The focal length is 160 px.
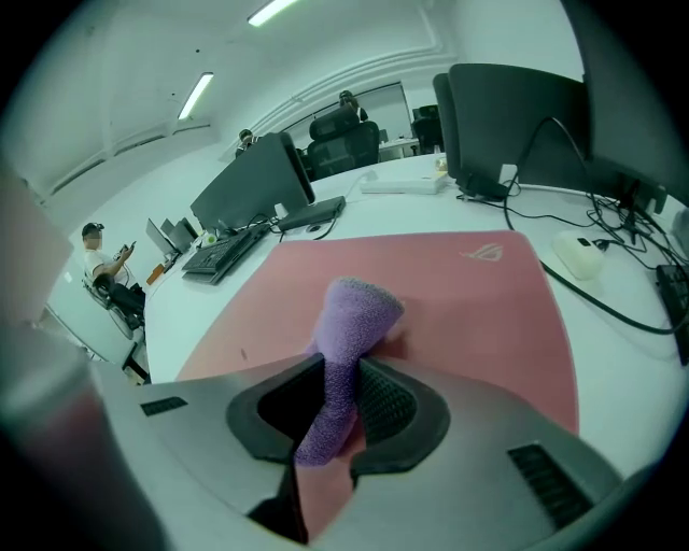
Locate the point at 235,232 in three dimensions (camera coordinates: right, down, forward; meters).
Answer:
(-0.392, -0.147, 0.530)

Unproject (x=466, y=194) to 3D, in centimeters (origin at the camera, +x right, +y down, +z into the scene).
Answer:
(22.4, -14.1, 23.2)

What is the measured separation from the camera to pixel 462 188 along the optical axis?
0.774 feet

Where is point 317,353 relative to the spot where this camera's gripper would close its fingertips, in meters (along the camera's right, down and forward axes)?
(-0.008, -0.002, -0.011)

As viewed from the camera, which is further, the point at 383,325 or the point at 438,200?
the point at 438,200

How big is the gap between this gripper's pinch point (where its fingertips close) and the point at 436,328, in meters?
0.09

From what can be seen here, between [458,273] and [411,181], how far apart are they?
276 millimetres

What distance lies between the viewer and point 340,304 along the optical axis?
0.10 m

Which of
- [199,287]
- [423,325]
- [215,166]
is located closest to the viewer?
[423,325]

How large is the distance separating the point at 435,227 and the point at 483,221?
0.263 feet

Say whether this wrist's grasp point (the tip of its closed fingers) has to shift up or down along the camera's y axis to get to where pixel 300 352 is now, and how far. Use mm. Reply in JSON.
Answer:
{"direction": "down", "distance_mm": 26}

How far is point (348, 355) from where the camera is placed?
0.299 feet

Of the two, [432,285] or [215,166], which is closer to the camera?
[432,285]

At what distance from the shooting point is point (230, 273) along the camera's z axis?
0.36 metres

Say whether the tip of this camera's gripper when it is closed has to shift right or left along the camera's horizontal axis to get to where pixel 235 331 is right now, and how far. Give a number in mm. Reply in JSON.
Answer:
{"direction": "left", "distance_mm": 145}

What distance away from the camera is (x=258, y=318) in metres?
0.21

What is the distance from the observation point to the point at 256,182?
1.489 ft

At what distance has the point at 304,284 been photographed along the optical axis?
226 mm

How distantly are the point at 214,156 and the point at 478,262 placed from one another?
215.52 inches

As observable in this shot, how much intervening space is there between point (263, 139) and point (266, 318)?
0.46m

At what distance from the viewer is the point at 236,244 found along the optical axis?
372mm

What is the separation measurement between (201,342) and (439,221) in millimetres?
437

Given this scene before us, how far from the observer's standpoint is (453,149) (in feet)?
0.82

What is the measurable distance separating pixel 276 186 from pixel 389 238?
1.329 ft

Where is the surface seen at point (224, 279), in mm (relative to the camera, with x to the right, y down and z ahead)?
(-290, 16, 353)

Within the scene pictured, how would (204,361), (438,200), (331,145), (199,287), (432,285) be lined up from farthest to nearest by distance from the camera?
(331,145), (199,287), (438,200), (204,361), (432,285)

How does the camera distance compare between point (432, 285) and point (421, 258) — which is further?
point (421, 258)
